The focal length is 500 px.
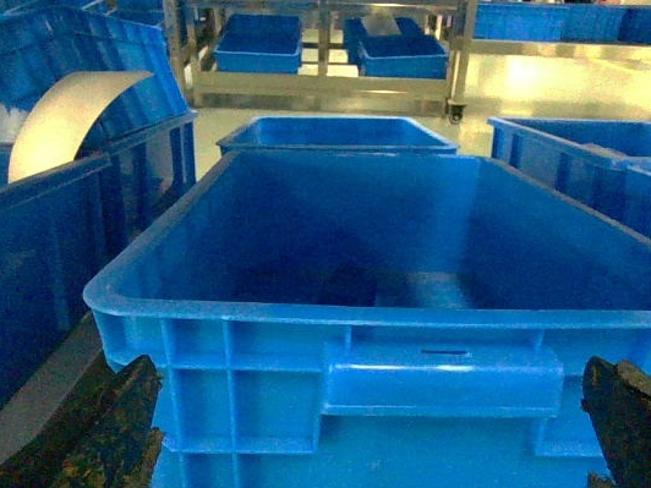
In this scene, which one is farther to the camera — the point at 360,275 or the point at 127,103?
the point at 127,103

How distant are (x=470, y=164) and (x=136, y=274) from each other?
0.457 meters

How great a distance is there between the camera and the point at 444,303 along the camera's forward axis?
1.886 feet

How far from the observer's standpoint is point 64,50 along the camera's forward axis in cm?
60.3

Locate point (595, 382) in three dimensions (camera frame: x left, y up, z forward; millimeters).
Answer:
(-55, -28, 98)

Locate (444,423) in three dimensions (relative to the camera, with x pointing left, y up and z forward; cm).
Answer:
(-5.6, -8.5, 22.9)

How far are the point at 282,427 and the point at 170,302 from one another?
0.079 meters

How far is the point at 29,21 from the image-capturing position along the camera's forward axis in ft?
1.897

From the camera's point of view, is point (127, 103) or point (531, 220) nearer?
point (531, 220)

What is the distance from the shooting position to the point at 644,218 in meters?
0.540

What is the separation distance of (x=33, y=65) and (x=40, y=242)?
274mm

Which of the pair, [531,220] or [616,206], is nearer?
[531,220]

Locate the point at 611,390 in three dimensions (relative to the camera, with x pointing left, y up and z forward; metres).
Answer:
(-0.054, -0.028, 0.091)

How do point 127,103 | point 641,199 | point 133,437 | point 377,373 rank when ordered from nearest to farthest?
point 133,437
point 377,373
point 641,199
point 127,103

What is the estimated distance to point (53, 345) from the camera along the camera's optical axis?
1.555 feet

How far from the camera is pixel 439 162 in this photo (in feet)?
1.977

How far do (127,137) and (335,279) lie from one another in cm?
35.3

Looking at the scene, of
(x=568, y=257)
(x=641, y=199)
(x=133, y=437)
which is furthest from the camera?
(x=641, y=199)

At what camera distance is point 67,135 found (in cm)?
52.3

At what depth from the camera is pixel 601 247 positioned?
0.348 m

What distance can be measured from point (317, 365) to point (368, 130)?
0.870 meters

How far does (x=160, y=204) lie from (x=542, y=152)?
628 millimetres

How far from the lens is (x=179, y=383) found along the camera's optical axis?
217 millimetres
